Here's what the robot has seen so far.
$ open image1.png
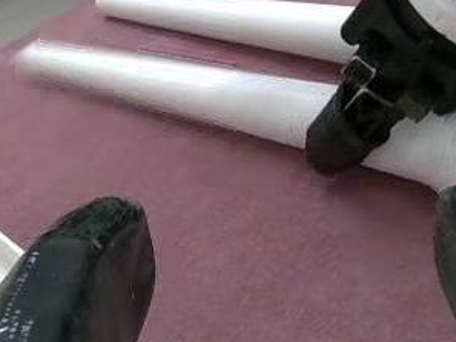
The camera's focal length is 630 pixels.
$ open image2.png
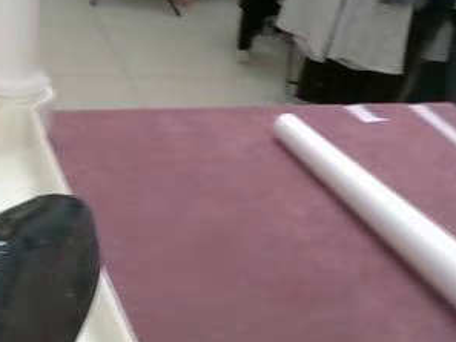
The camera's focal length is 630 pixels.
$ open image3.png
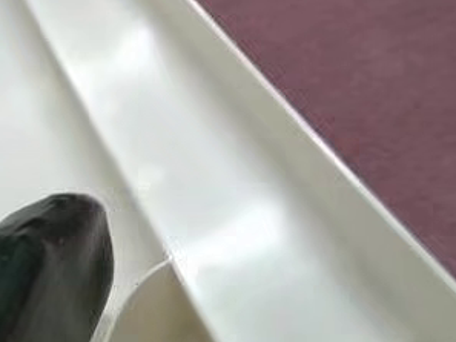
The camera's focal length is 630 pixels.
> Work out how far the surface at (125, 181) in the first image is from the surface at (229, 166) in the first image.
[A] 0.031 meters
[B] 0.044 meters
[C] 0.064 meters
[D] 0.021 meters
C
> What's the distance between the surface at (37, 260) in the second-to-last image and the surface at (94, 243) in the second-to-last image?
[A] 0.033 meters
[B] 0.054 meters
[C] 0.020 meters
C
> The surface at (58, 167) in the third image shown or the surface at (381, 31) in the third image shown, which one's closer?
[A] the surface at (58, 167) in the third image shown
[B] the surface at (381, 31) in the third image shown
A
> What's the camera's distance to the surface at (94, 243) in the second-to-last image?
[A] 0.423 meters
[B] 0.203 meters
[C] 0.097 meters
C
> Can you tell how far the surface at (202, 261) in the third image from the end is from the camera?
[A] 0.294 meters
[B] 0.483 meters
A
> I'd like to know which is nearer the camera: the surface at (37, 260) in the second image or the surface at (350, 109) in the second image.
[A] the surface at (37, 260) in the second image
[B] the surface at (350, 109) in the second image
A
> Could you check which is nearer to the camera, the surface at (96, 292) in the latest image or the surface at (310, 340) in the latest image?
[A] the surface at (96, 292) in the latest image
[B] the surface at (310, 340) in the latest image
A
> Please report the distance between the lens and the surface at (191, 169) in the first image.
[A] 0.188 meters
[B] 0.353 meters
B
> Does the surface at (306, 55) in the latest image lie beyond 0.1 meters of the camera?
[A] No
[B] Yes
B
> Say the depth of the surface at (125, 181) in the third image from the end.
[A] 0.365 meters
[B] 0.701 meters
A
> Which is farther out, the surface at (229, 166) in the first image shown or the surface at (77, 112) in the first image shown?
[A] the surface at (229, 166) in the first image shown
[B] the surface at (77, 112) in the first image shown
B
